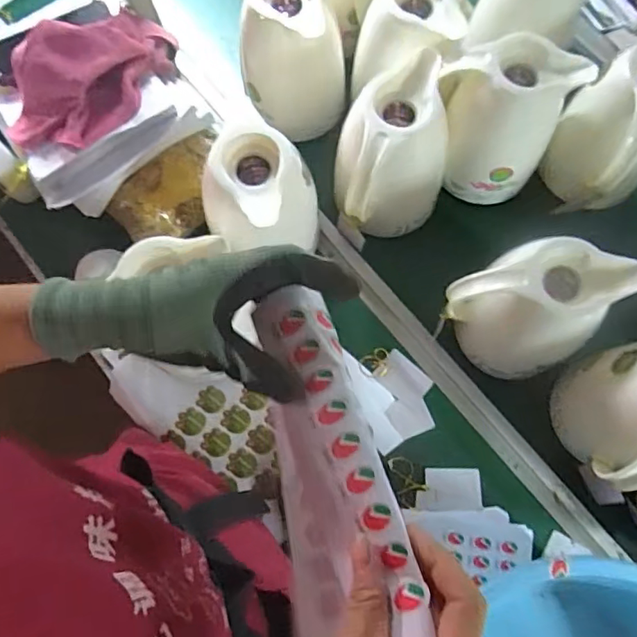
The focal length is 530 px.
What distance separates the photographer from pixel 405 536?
288mm

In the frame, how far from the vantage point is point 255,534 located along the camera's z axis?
514mm

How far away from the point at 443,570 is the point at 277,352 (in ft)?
0.537

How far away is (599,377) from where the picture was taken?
0.593 meters

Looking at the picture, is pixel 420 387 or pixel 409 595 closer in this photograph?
pixel 409 595

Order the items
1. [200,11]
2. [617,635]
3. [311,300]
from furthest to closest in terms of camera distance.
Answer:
[200,11] > [617,635] > [311,300]

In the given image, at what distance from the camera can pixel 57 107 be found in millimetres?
663

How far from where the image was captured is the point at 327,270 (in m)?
0.351

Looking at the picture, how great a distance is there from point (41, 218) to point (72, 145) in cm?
24.1

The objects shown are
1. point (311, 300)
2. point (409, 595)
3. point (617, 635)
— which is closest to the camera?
point (409, 595)

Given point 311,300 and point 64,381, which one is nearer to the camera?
point 311,300

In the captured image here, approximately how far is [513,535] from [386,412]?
8.54 inches

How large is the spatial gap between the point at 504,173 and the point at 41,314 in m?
0.590

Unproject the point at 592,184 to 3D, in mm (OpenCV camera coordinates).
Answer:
(351, -171, 679)

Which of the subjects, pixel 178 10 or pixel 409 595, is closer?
pixel 409 595

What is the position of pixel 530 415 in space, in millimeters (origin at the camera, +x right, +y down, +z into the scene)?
(284, 130, 703)

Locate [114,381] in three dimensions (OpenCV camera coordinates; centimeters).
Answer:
(-27.1, 8.5, 71.4)

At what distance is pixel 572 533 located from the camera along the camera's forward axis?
64.4 centimetres

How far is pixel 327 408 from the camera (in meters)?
0.329

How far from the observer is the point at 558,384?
0.665 m

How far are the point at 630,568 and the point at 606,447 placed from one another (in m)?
0.128

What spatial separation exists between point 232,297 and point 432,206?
48.2 cm

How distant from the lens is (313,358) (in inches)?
13.55
